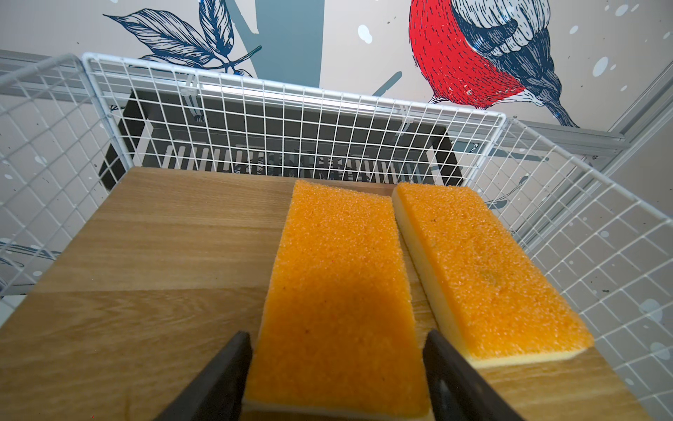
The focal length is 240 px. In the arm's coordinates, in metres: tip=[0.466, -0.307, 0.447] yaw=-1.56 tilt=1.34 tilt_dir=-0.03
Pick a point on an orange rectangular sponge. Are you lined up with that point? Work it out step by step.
Orange rectangular sponge: pixel (505, 319)
Going straight down, the gripper lands at: (333, 342)
Error right in the image ≈ 0.085 m
Error up in the image ≈ 0.015 m
Image right, in the arm's axes = (cos(yaw), sin(yaw)) = (cos(-1.56), sin(-1.56)) = (0.011, -1.000)
Image up, in the arm's axes = (-sin(yaw), cos(yaw)) = (1.000, 0.011)
Move = error right × image right + error up × image up = 0.085 × (0.011, -1.000) + 0.015 × (1.000, 0.011) = (0.016, -0.085) m
Goal = tip + move = (0.466, -0.307) + (0.016, -0.085) = (0.482, -0.392) m
Length of the move = √(0.016² + (-0.085)²) = 0.086 m
Lined up (within 0.02 m)? 0.086 ≥ 0.02, so no
